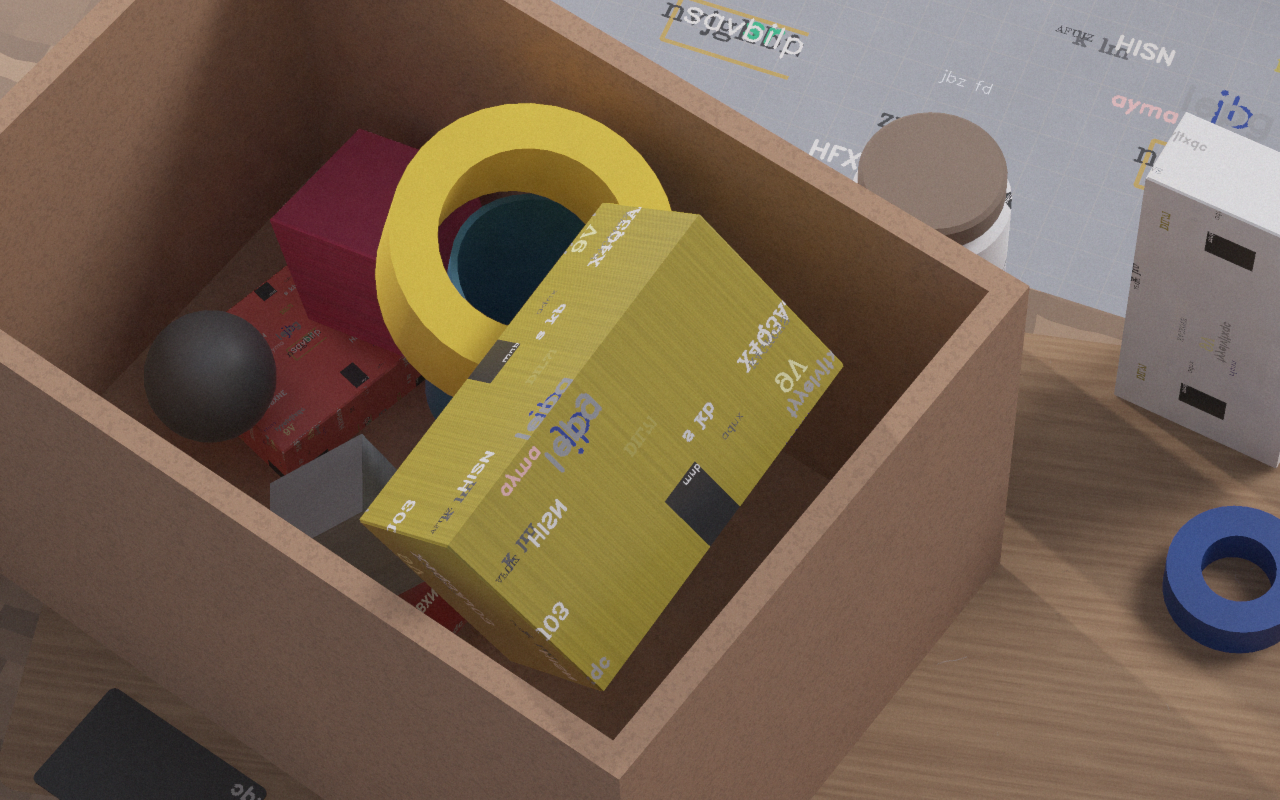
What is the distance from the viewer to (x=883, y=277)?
1.55 metres

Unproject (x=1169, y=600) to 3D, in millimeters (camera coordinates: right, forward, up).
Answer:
(225, 1675, -85)

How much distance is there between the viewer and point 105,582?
1.62 m

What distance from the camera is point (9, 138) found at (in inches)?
61.66

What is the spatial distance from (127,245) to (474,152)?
21.6 centimetres

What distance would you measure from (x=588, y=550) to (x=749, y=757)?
129 millimetres

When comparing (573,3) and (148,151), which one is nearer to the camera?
(148,151)

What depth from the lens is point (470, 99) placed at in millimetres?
1670

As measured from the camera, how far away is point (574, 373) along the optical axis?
4.740 ft

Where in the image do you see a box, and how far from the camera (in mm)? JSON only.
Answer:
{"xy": [603, 442], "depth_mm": 1452}

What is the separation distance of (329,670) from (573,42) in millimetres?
270

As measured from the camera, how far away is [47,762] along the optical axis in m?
1.66

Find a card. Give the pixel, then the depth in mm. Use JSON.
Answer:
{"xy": [138, 760], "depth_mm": 1657}

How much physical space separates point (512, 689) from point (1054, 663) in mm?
332

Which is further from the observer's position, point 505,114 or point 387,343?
point 387,343

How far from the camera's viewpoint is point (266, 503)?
171.8 cm

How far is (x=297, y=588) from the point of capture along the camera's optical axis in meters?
1.48

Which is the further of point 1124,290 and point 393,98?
point 1124,290

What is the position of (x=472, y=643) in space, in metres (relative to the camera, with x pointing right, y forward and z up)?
(-0.072, 1.680, -0.104)
